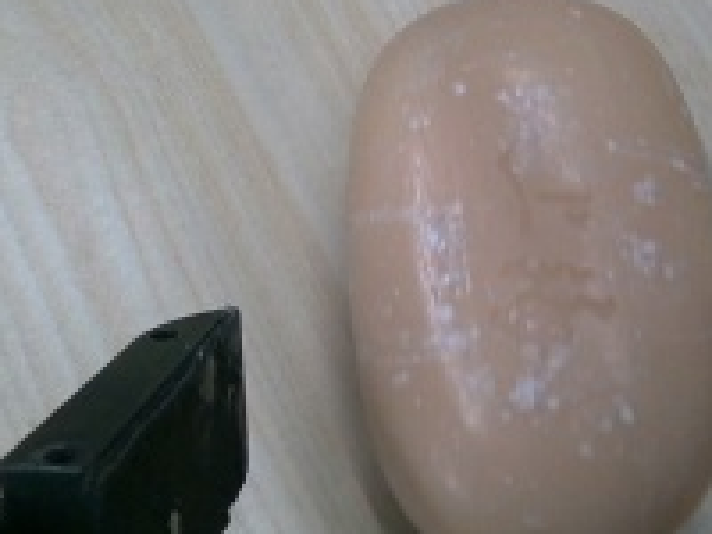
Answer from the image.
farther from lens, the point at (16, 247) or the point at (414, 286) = point at (16, 247)
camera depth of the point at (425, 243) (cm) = 11.2
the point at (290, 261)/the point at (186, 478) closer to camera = point at (186, 478)
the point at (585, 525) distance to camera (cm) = 10.5
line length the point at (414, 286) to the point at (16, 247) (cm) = 7.8
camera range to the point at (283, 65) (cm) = 14.9
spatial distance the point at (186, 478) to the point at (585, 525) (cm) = 5.8
